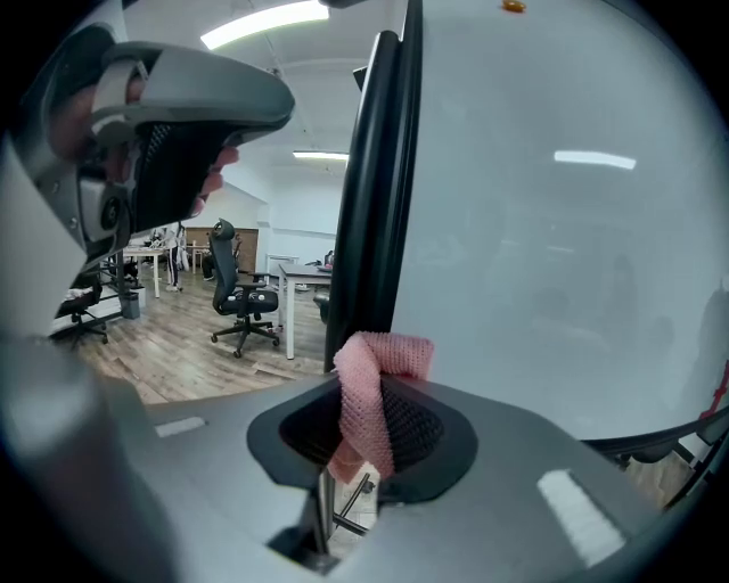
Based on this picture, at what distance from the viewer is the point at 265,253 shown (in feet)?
13.55

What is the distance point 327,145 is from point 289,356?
393.4 centimetres

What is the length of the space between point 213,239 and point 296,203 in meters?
3.64

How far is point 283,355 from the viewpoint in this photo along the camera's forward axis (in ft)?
4.70

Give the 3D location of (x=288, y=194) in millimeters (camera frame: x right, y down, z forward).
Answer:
(-2077, -2519, 3995)

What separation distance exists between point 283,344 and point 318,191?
154.56 inches

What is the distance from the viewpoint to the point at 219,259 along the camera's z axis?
1.11m

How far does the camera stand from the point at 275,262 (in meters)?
4.45

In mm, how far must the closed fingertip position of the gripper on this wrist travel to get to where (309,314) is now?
2597

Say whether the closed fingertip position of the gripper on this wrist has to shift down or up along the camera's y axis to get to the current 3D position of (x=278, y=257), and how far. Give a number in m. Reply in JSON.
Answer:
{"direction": "up", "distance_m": 0.833}

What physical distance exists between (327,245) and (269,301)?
335.6 centimetres

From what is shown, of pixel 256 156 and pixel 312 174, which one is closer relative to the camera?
pixel 256 156

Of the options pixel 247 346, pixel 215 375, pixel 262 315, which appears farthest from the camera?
pixel 262 315

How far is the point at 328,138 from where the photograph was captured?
278.2 cm

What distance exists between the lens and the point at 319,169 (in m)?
3.77

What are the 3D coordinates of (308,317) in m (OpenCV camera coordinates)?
(-0.870, 0.411, 2.440)

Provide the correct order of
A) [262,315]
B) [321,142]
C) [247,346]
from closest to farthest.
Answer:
[247,346], [262,315], [321,142]

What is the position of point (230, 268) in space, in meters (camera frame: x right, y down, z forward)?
(-1.232, -0.190, 1.312)

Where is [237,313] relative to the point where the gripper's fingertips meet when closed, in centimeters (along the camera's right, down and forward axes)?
(-108.9, 15.4, 114.3)

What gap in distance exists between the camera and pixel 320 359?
153.1cm

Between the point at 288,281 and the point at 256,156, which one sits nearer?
the point at 288,281

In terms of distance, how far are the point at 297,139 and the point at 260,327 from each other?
11.993ft

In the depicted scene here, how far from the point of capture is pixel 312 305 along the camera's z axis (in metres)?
2.97

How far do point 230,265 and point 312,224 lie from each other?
10.822ft

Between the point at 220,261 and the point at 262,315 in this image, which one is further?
the point at 262,315

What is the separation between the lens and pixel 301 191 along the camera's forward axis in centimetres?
399.6
